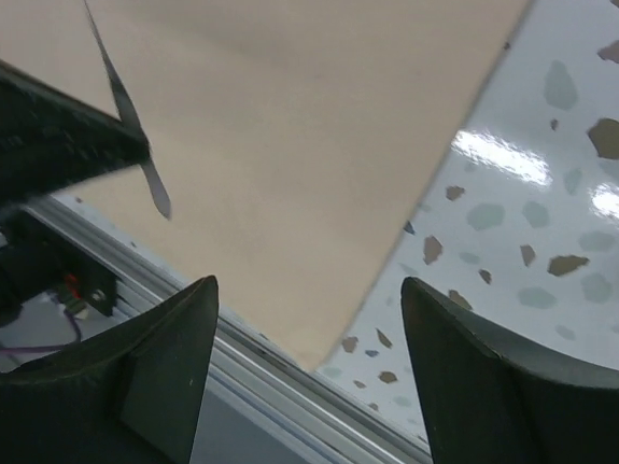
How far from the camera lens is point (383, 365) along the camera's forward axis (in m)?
0.33

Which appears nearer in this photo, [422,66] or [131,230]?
[422,66]

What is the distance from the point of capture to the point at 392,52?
22.5 centimetres

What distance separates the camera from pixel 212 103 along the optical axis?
30.0 centimetres

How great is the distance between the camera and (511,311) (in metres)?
0.26

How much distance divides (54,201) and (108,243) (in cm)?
8.7

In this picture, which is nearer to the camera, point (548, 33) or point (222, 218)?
point (548, 33)

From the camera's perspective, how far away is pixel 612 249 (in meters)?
0.22

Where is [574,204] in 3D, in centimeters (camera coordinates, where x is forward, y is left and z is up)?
(21.6, -13.7, 1.4)

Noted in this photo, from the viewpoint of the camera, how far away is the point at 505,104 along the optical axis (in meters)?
0.21

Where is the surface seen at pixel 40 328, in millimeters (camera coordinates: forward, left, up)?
(656, 420, -151)

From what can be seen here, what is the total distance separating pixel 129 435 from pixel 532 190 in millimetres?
219

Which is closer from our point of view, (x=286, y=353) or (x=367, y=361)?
(x=367, y=361)

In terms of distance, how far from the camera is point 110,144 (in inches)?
7.09

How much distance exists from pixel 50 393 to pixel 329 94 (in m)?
0.23

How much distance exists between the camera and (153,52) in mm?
306

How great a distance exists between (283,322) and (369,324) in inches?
3.14

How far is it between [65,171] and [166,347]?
117 mm

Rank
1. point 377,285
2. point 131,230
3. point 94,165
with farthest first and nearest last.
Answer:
point 131,230 > point 377,285 > point 94,165

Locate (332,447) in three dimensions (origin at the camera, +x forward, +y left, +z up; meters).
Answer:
(0.411, -0.022, -0.211)

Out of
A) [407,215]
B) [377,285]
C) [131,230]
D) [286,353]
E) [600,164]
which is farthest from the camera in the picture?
[131,230]

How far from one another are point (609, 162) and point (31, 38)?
0.44m

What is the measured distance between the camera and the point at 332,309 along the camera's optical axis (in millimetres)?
328
